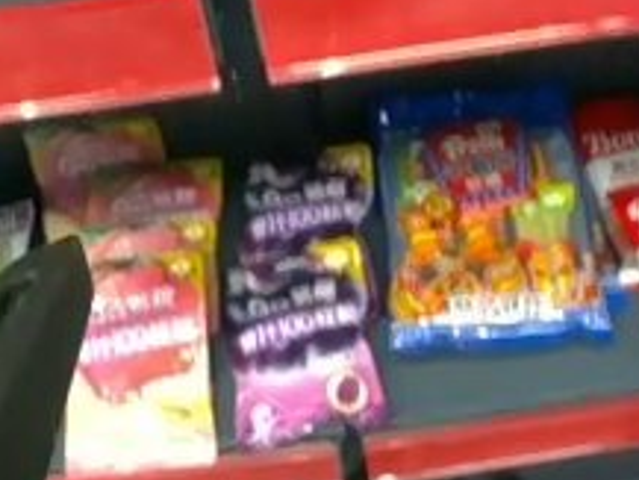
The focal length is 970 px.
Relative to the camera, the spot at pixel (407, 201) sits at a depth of 74.7 cm.
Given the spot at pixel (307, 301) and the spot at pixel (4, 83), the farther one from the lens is the spot at pixel (307, 301).
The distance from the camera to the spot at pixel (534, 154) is 76.3 cm.
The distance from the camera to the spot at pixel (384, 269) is 74.2 cm.
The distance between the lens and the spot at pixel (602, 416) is 67.5 cm.
